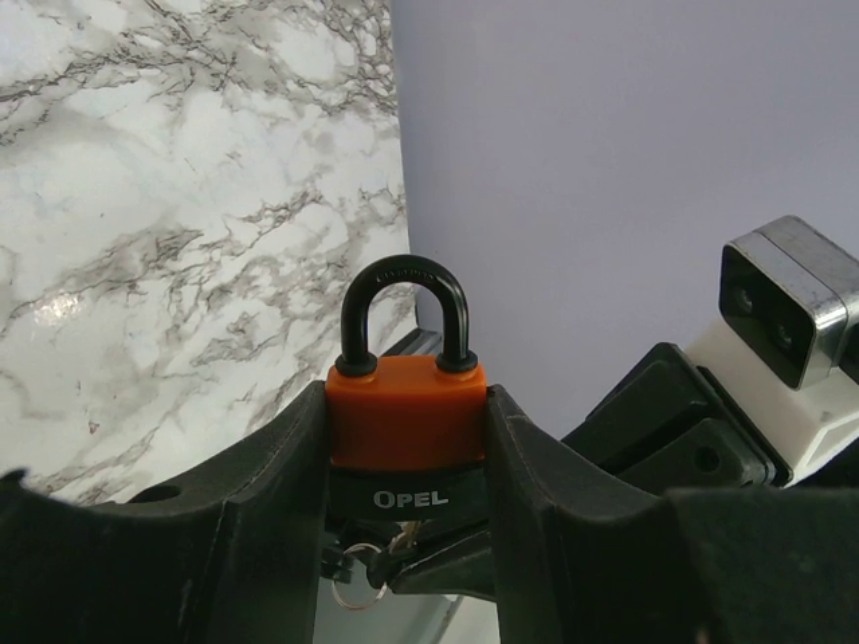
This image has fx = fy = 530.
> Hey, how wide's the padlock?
4.1 cm.
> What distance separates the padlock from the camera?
13.3 cm.
